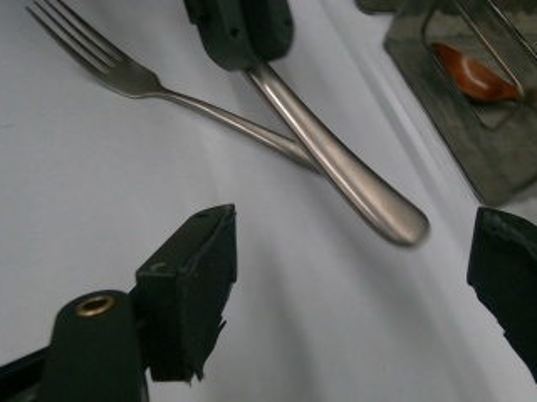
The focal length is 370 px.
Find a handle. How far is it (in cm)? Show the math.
Location: (386, 211)
Endpoints: (245, 74), (418, 240)
Apparent span = √((418 - 245)² + (240 - 74)²) = 240 px
Actual span ≈ 9.4 cm
Depth = focal length × actual span / apparent span = 370 × 9.4 / 240 = 14.5 cm
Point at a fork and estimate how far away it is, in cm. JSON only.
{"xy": [113, 67], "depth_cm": 19.0}
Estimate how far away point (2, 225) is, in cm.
14.4
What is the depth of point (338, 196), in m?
0.195
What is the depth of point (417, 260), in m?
0.189
